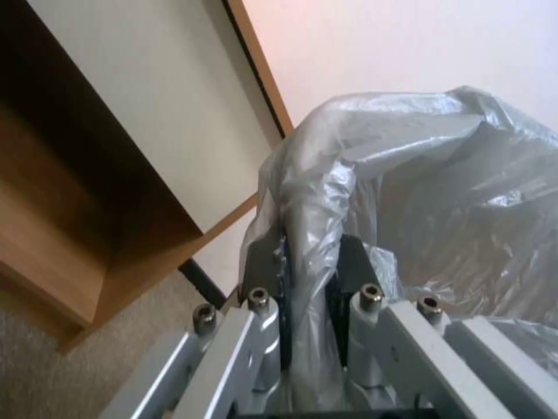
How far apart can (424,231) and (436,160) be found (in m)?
0.042

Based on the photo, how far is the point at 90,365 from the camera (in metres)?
0.467

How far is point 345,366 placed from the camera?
0.106m

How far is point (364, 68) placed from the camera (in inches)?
21.86

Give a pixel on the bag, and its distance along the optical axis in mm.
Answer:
(441, 175), 168 mm

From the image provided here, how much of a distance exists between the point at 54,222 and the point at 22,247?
0.060m

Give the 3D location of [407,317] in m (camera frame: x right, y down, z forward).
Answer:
(0.037, 0.023, 0.081)

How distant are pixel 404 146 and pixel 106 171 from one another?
24.32 inches

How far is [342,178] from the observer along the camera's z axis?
0.128 metres

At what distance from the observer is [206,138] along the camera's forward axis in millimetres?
348

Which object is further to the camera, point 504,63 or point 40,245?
point 504,63

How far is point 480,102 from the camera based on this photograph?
0.502ft

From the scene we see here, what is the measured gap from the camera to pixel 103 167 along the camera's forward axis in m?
0.587

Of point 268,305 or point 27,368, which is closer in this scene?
point 268,305

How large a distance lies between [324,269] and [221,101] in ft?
0.866

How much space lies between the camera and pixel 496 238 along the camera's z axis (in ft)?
0.600

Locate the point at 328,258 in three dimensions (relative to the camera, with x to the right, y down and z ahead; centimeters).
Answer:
(2.0, 1.4, 11.3)

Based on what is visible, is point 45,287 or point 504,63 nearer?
point 45,287
